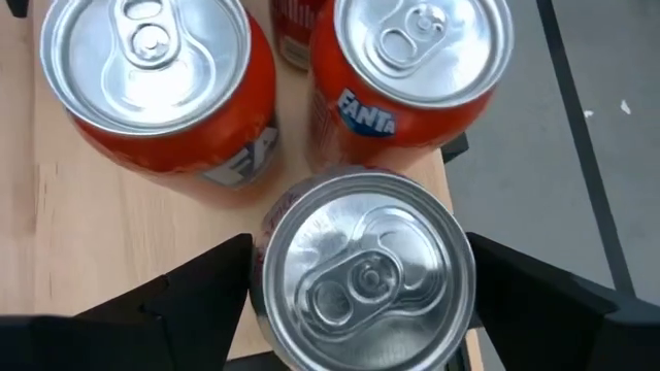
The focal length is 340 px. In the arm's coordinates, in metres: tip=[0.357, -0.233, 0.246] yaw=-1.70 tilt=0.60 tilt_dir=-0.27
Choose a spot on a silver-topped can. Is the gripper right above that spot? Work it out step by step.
Silver-topped can: pixel (368, 273)
Going straight down, the gripper lands at: (360, 243)
Gap right in the picture ~ -0.003 m
Gap up in the picture ~ -0.008 m
Picture right, in the arm's axes = (cos(yaw), sin(yaw)) = (cos(-1.70), sin(-1.70)) = (-0.129, -0.992)
Picture up, in the arm's axes = (-sin(yaw), cos(yaw)) = (0.992, -0.129)
Move = gap right * picture right + gap up * picture up = -0.003 * (-0.129, -0.992) + (-0.008) * (0.992, -0.129) = (-0.008, 0.004) m
New position = tip + move = (0.357, -0.233) + (-0.008, 0.004) = (0.349, -0.229) m
Length of the move = sqrt((-0.008)**2 + 0.004**2) = 0.009 m
Lined up (within 0.02 m)? 0.009 < 0.02, so yes
